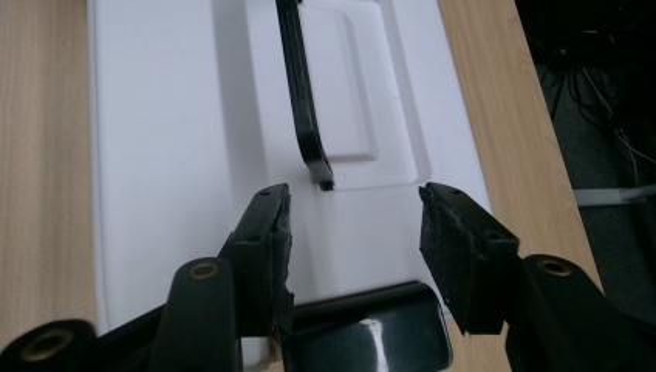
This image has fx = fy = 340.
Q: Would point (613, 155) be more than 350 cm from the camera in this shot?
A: no
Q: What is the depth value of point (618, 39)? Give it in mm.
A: 1367 mm
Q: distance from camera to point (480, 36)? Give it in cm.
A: 41.3 cm
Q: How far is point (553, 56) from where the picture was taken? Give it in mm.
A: 1316 mm
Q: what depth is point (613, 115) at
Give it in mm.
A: 1439 mm
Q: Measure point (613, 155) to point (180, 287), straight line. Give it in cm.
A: 185.6 cm
